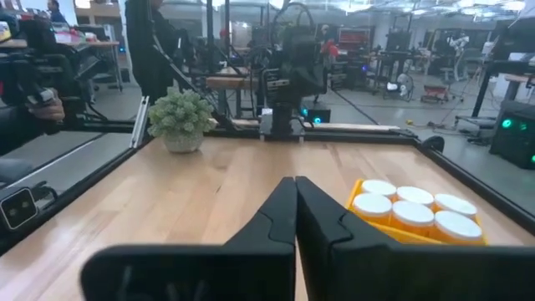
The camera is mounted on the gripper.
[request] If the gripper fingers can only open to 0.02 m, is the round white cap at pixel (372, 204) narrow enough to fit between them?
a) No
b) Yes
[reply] a) No
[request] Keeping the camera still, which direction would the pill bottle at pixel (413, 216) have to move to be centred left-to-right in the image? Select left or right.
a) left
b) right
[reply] a) left
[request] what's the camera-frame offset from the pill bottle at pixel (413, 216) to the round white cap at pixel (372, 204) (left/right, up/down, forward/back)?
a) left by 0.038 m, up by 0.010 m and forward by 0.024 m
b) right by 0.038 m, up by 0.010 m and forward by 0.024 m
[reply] a) left by 0.038 m, up by 0.010 m and forward by 0.024 m
